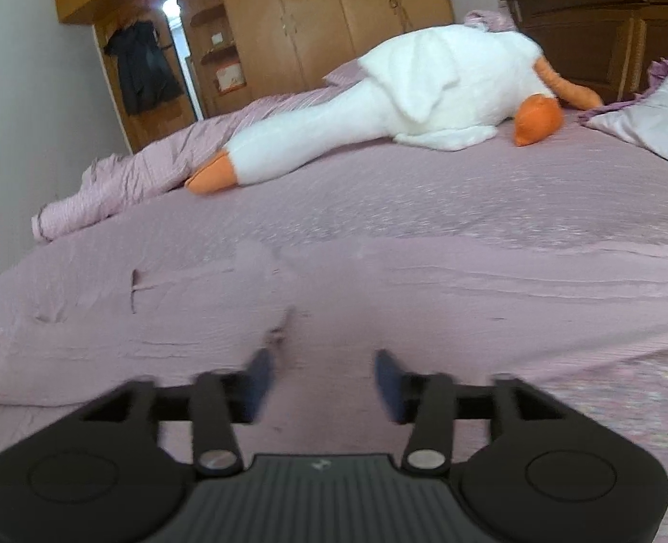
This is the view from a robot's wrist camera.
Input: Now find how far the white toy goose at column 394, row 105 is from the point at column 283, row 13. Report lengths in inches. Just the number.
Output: 85.7
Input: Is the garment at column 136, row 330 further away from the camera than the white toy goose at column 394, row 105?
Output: no
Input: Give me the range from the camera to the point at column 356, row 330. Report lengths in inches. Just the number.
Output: 9.5
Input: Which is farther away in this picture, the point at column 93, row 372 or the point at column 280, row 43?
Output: point at column 280, row 43
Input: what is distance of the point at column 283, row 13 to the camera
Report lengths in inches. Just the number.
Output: 82.6
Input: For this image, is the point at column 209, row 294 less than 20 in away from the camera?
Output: yes
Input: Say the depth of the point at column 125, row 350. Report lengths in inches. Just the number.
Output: 11.0
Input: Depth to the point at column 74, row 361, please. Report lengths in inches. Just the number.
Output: 11.0
